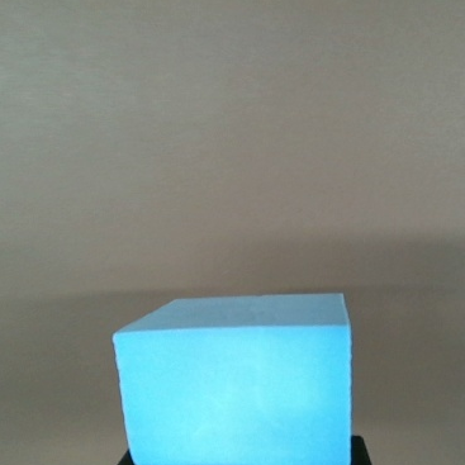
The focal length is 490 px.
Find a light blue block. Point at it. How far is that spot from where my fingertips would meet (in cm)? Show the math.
Where the fingertips would meet: pixel (253, 459), depth ≈ 16.4 cm
Light blue block: pixel (236, 383), depth ≈ 12.4 cm
Forward = object depth - fingertip depth = 12.4 - 16.4 = -4.0 cm
Right of the fingertips ≈ -0.2 cm
Down from the fingertips ≈ -3.4 cm
Total distance = √(forward² + right² + down²) = √((-4.0)² + (-0.2)² + (-3.4)²) = 5.3 cm
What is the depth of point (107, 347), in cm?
25.6
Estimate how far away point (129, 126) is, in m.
0.232
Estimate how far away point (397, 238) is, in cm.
25.4
